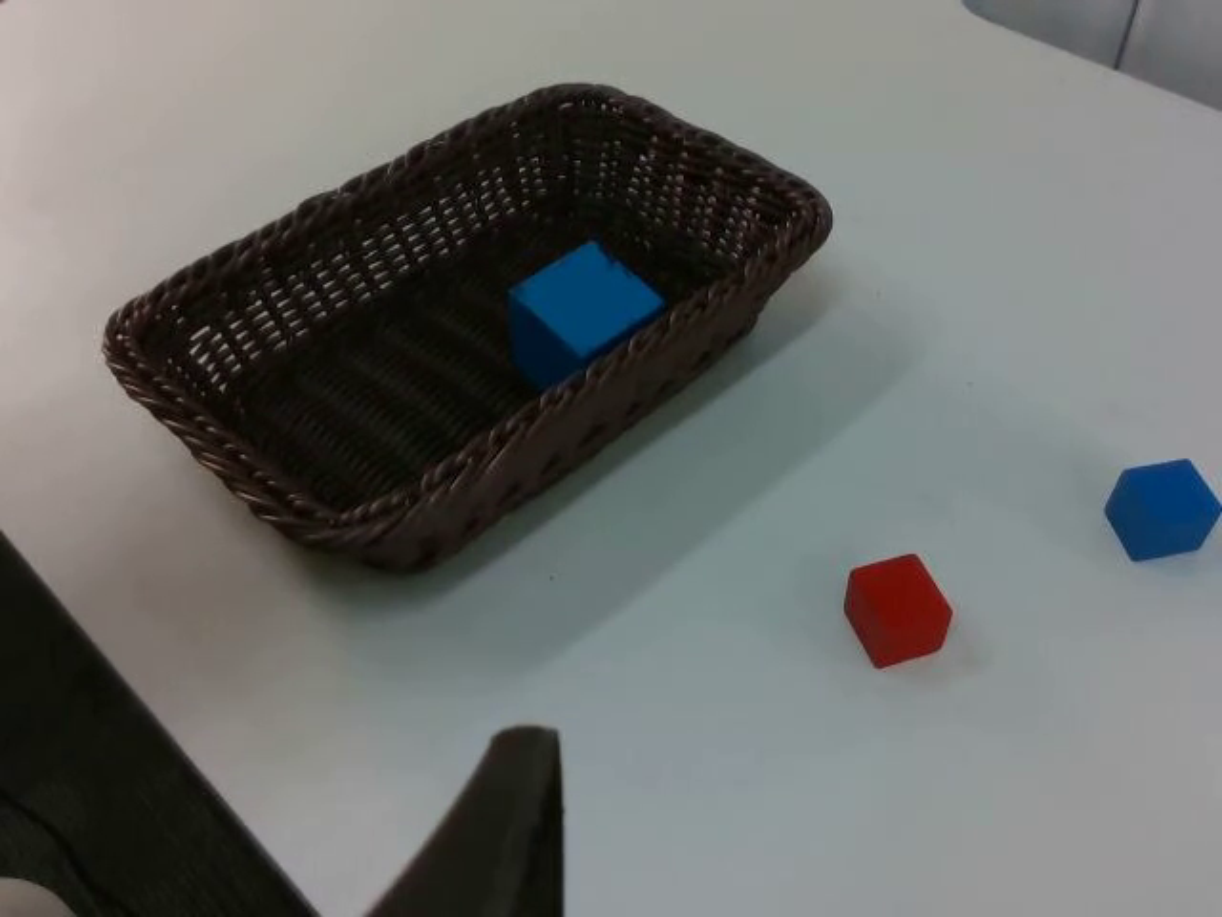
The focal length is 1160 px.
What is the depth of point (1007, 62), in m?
0.741
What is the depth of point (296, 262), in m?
0.544
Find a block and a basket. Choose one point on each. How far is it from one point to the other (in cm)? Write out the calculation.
Block: at (583, 312), depth ≈ 49.6 cm
Basket: at (575, 426), depth ≈ 47.2 cm
Offset across the image ≈ 5.0 cm
Depth offset = 49.6 - 47.2 = 2.4 cm
Distance = √(offset across the image² + depth offset²) = √(5.0² + 2.4²) = 5.5 cm
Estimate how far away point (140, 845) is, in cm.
119.1
